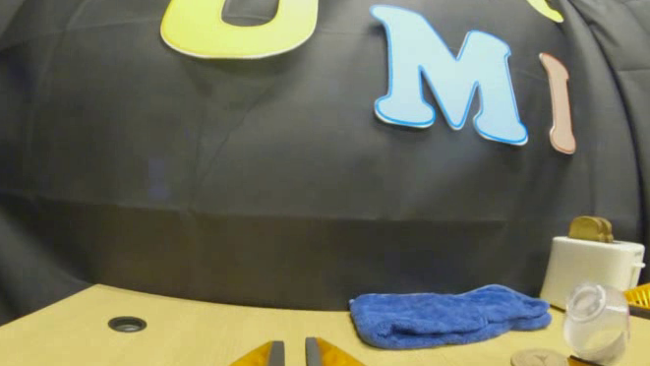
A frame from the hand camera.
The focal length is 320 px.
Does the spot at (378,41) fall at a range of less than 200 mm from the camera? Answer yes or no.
No
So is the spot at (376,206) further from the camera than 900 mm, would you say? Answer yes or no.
No
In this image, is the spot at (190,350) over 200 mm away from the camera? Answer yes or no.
Yes
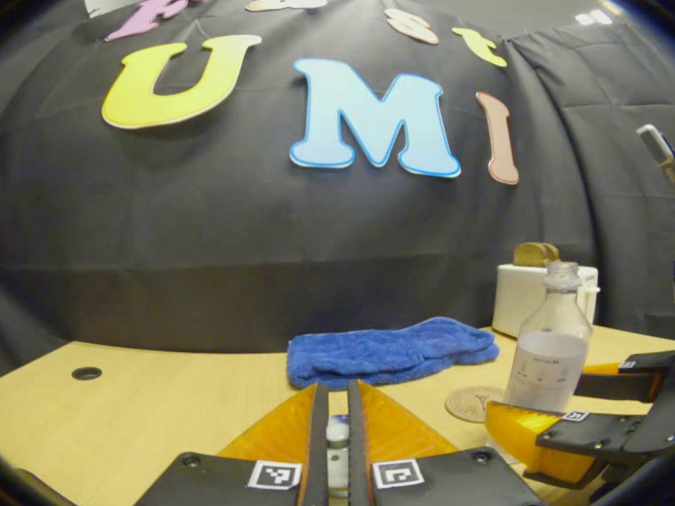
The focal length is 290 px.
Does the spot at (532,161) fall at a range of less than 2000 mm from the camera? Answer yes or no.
Yes
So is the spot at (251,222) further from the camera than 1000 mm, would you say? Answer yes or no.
No
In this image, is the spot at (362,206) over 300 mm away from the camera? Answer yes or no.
Yes
